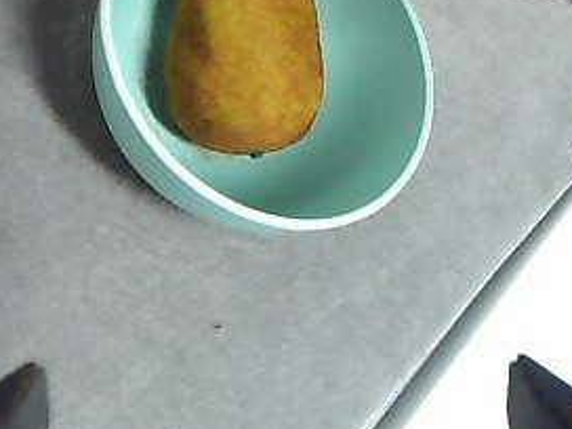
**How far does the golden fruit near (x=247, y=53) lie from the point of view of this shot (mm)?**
Maybe 313 mm.

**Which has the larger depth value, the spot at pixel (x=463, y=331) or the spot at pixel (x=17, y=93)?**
the spot at pixel (x=463, y=331)

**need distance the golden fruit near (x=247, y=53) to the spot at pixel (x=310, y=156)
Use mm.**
roughly 49 mm

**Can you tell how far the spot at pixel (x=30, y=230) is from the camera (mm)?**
It's roughly 305 mm from the lens.

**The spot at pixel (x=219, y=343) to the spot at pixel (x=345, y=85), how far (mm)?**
They're about 104 mm apart.

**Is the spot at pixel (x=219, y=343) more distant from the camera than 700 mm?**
no

